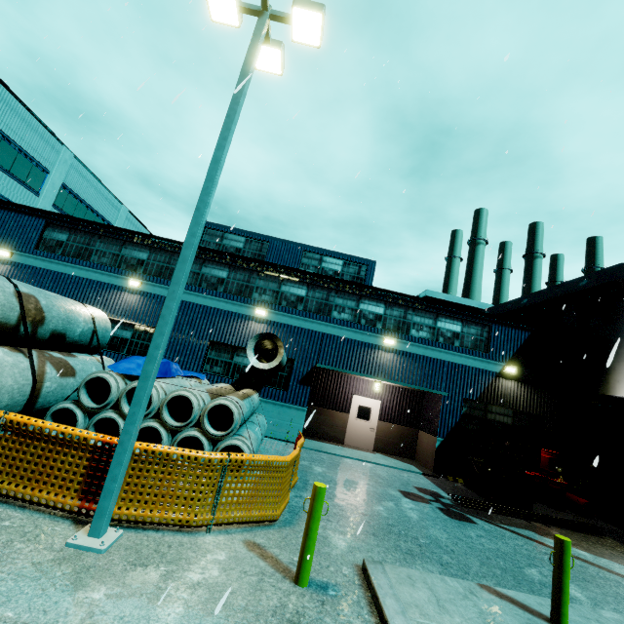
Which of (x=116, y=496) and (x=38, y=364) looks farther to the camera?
(x=38, y=364)

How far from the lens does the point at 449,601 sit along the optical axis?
4645 mm

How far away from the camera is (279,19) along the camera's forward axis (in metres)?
6.47

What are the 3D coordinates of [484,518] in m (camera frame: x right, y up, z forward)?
(5.15, -6.17, 9.34)

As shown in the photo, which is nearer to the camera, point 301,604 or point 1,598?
point 1,598

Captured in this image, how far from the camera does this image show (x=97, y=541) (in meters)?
4.33

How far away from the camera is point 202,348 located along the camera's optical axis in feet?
46.3

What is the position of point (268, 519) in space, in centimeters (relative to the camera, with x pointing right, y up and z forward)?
(-82, -391, 589)

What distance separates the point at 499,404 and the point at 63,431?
52.7ft

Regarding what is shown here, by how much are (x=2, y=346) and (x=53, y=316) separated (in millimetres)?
1710

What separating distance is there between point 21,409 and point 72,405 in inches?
40.7

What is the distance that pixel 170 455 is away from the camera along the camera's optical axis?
516 cm

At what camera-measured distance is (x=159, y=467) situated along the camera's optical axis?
512 centimetres

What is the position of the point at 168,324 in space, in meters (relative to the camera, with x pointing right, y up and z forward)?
(-2.32, -0.20, 5.02)

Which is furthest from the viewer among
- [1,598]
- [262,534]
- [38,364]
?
[38,364]

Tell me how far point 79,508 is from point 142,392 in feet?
6.56

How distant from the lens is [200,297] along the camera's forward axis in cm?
1458

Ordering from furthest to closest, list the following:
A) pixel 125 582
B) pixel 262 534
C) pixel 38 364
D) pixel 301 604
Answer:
pixel 38 364 > pixel 262 534 > pixel 301 604 > pixel 125 582

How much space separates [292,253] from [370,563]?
50.9 ft

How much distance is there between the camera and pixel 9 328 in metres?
8.04

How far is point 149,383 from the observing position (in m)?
4.83

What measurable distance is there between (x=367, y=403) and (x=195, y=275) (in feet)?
35.0
